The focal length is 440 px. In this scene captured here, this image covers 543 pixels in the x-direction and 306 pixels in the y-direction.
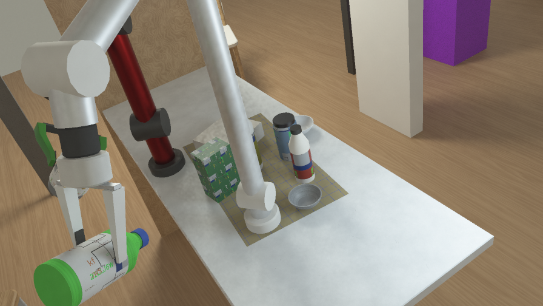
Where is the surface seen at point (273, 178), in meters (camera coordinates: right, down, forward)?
(0.004, 0.072, 1.272)

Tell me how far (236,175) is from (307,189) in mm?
206

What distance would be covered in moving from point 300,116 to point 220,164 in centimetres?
38.7

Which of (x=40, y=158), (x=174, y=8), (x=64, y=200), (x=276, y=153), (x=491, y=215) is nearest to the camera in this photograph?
(x=64, y=200)

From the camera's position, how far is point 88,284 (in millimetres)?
556

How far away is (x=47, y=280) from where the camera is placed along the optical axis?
55.0 cm

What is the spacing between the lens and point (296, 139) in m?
1.152

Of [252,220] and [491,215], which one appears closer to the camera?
[252,220]

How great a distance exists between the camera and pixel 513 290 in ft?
5.515

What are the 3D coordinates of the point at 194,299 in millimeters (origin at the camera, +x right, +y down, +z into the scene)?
(-335, 640, 1940)

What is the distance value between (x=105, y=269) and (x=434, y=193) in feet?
6.157

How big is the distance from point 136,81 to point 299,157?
494mm

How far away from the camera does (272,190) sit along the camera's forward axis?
108.2cm

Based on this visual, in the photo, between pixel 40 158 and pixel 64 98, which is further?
pixel 40 158

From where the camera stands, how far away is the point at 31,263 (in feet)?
7.655

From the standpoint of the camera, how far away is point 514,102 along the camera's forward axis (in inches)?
102.98

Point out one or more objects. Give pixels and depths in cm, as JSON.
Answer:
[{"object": "box", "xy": [216, 169], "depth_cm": 118.4}, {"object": "bottle", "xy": [300, 155], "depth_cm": 116.9}, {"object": "bowl", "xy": [305, 196], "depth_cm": 117.7}]

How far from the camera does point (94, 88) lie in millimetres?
552
